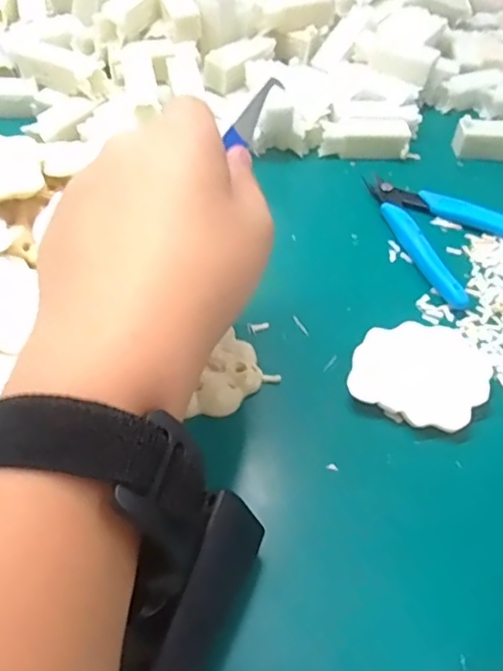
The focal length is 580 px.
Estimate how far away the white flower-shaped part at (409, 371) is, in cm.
28.5
